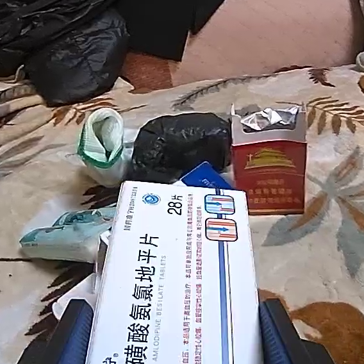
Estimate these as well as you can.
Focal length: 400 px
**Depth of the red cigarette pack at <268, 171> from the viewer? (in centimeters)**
28.4 centimeters

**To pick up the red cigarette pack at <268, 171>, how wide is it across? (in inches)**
2.2 inches

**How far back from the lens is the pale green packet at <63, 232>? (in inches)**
9.8 inches

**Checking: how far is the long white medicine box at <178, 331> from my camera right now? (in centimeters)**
11.1 centimeters

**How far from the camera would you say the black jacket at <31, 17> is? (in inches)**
21.7 inches

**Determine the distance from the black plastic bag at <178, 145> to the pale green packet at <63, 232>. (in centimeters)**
11.4 centimeters

